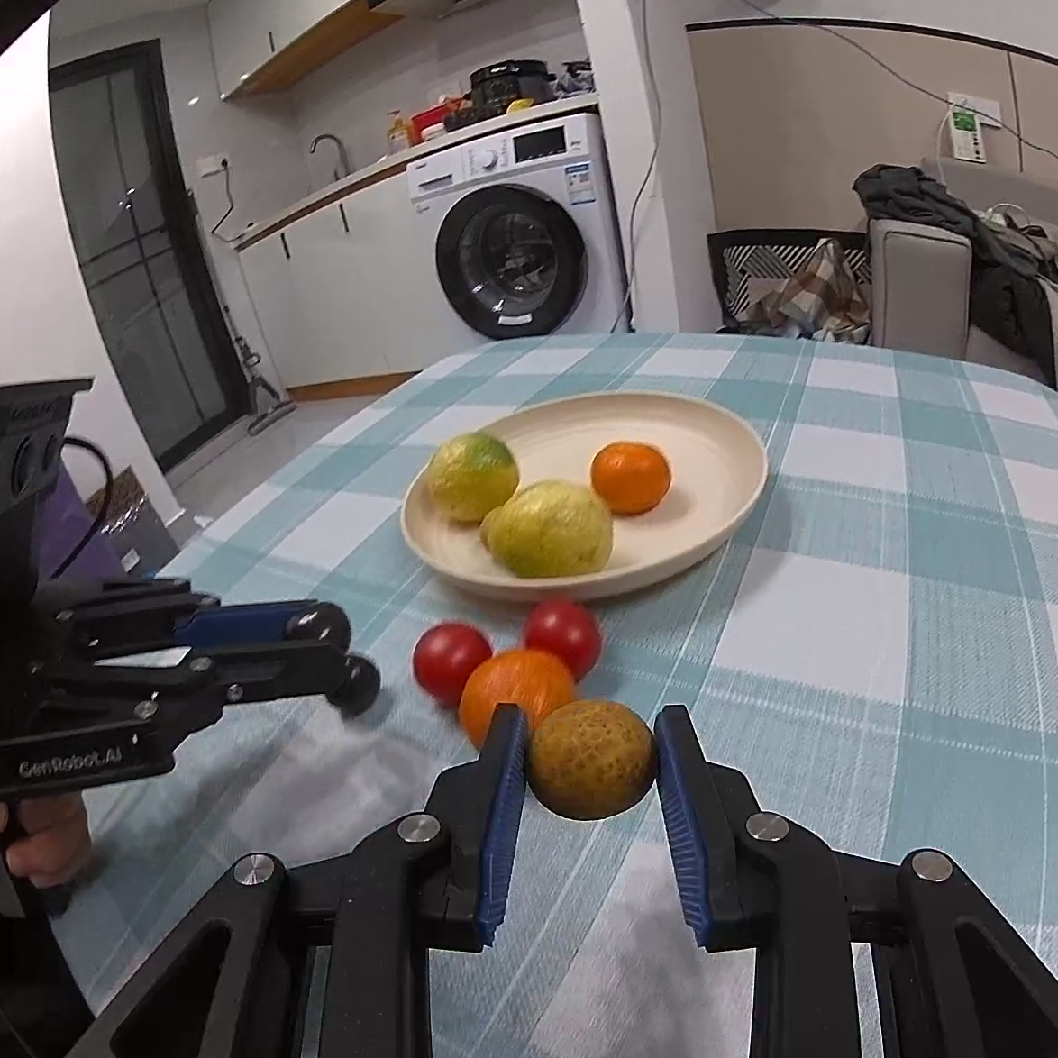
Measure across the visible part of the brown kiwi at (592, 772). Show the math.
True span ≈ 2.6 cm
Opposite edges: (592, 700), (592, 820)
Span in pixels = 820 - 700 = 120 px
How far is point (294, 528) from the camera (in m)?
0.356
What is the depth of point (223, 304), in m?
1.791
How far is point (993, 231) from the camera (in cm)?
75.3
